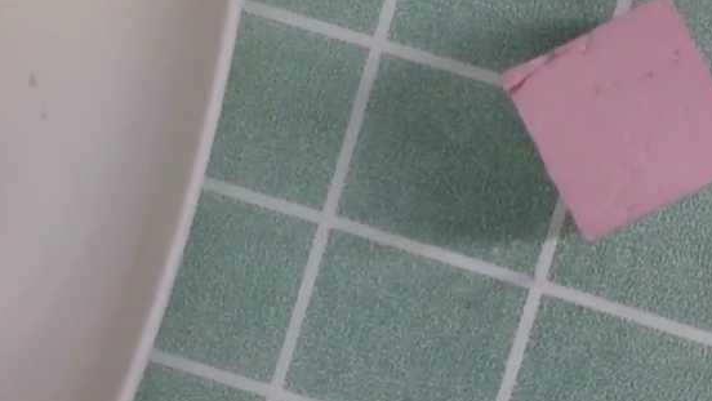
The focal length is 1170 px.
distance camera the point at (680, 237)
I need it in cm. The point at (680, 237) sits about 24.6 cm away.
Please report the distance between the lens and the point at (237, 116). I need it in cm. Maybe 26.8 cm.
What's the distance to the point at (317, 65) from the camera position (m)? Looks like 0.265 m.
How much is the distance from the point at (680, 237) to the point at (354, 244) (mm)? About 72 mm apart.
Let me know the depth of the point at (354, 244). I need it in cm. Looks like 26.2 cm.
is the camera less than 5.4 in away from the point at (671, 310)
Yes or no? no
